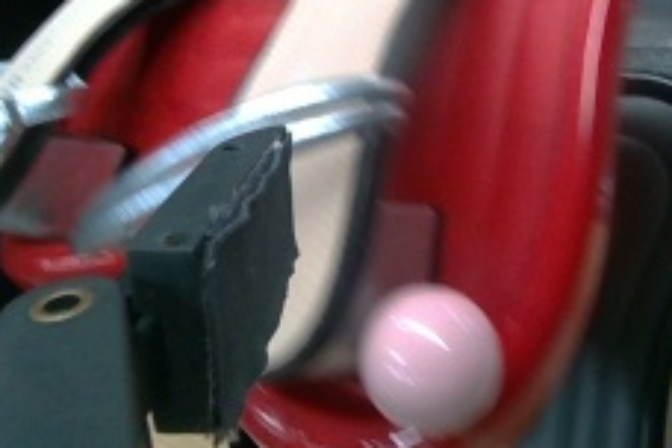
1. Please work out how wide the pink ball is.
1.3 inches
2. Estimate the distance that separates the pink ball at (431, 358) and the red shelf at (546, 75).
3.4 inches
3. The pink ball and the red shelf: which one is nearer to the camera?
the pink ball
